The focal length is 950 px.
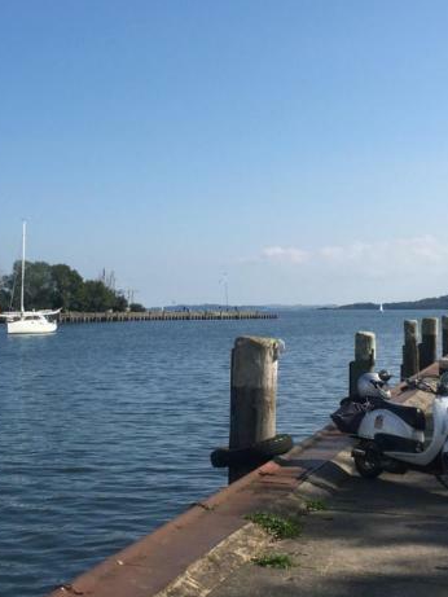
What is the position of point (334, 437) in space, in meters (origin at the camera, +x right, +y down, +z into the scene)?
(1.30, 1.62, 11.37)

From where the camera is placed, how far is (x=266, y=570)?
20.7ft

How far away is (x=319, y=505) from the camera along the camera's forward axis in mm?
8276

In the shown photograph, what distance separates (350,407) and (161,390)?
78.0ft

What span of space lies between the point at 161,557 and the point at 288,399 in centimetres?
2162

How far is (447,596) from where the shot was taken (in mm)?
5851

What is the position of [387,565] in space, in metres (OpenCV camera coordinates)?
(1.09, 1.76, 6.52)

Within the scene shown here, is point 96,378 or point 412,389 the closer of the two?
point 412,389

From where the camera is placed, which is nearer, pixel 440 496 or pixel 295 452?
pixel 440 496

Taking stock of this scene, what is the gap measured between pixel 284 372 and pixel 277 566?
109ft

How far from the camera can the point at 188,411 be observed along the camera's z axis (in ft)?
84.2

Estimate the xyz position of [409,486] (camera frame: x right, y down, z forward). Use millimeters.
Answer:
(1778, 1790, 9330)

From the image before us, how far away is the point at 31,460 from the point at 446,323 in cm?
2087

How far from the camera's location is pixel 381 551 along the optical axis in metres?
6.90

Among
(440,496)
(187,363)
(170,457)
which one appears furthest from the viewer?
(187,363)

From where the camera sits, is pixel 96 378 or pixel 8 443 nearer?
pixel 8 443

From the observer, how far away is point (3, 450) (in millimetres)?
19959

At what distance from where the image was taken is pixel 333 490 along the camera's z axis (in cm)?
897

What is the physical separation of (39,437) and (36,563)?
421 inches

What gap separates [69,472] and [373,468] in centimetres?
856

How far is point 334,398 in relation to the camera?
91.4 ft

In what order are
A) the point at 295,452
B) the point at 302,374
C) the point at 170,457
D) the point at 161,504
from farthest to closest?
the point at 302,374 > the point at 170,457 > the point at 161,504 > the point at 295,452

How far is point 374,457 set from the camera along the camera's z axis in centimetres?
939
